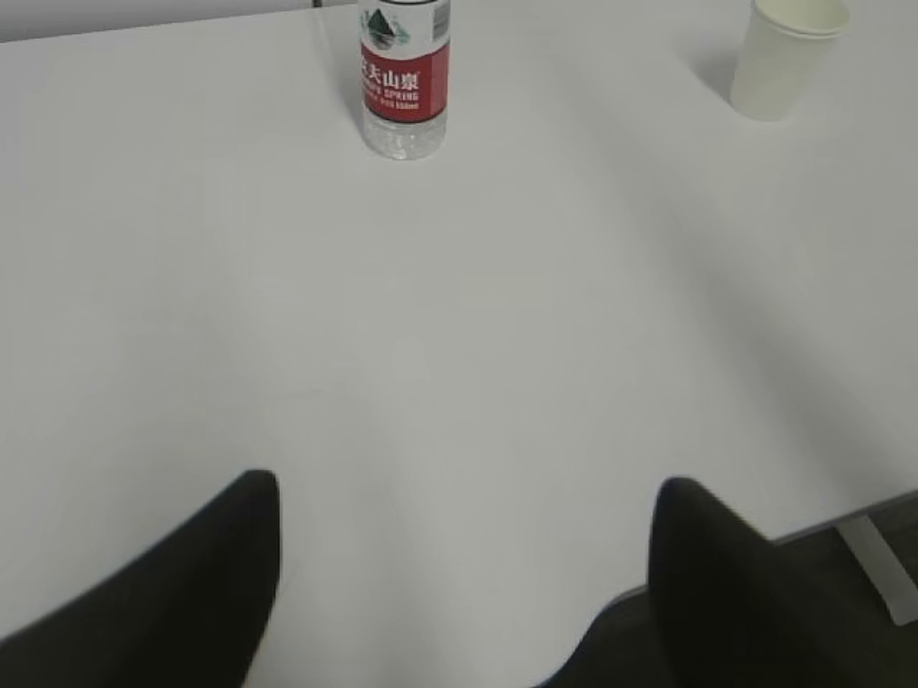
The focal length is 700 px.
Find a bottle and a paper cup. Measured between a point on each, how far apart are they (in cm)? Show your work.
Bottle: pixel (403, 32), depth ≈ 39.7 cm
Paper cup: pixel (792, 35), depth ≈ 46.5 cm
Gap across the image ≈ 25.0 cm
Depth gap = 46.5 - 39.7 = 6.8 cm
Straight-line distance = sqrt(gap across the image^2 + depth gap^2) = sqrt(25.0^2 + 6.8^2) = 25.9 cm
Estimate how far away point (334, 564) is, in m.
0.29
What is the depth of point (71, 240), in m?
0.40
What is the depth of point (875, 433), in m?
0.35
